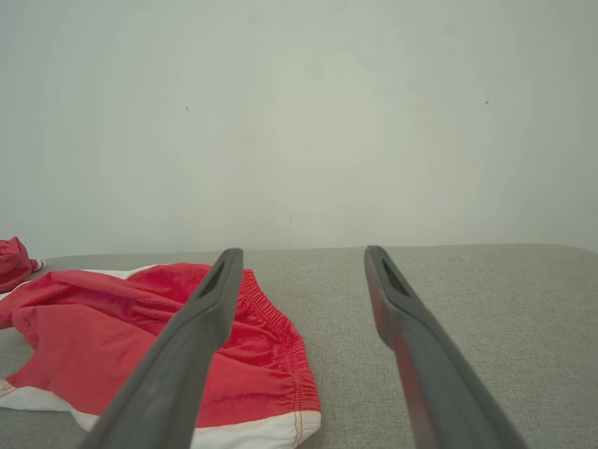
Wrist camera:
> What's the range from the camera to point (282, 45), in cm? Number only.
57.6
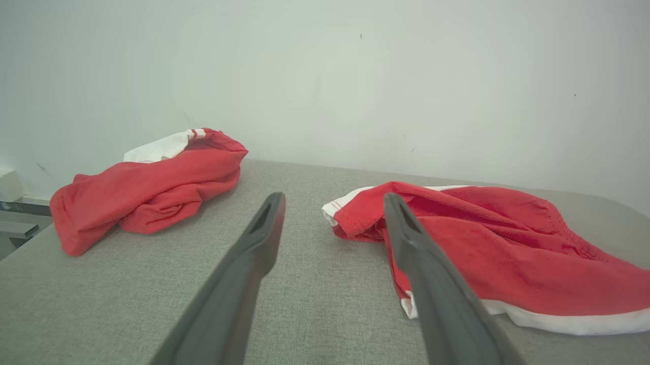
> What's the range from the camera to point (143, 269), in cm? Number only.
23.4
